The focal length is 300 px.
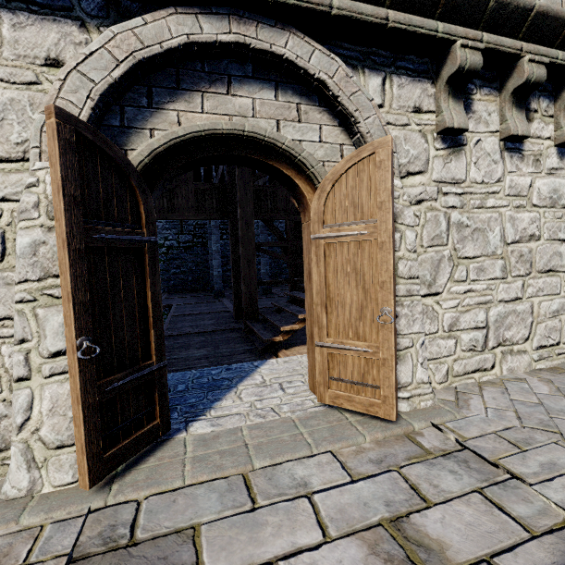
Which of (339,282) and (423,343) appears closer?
(339,282)

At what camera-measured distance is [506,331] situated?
3.98 m

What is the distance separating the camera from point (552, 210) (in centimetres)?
410

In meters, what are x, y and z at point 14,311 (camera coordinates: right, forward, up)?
(-2.15, 2.38, -0.23)

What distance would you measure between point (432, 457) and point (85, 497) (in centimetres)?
271

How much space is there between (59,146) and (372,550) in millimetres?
3168

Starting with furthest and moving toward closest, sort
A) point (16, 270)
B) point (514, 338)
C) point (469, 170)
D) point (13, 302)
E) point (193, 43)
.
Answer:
point (514, 338)
point (469, 170)
point (193, 43)
point (13, 302)
point (16, 270)

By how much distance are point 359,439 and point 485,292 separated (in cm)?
259

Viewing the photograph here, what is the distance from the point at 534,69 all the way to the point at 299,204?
10.4ft

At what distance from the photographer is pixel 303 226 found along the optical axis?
11.6 ft

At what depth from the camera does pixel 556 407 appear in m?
3.13

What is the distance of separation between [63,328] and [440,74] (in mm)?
4542

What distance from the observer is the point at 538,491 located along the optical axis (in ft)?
6.73

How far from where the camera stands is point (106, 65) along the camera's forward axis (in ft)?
7.69

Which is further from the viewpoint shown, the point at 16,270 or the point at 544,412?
the point at 544,412

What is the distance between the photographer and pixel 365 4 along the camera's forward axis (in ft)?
9.21

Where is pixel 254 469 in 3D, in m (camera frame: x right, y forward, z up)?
(-0.23, 2.43, -1.53)

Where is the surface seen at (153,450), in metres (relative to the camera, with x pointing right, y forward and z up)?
(-1.16, 2.67, -1.51)

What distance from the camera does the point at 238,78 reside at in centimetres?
287

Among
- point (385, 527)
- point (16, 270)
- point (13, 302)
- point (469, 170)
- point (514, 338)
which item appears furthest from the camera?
point (514, 338)

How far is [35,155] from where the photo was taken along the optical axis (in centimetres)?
225

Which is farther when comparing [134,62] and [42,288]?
[134,62]

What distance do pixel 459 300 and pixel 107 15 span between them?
4.59 m
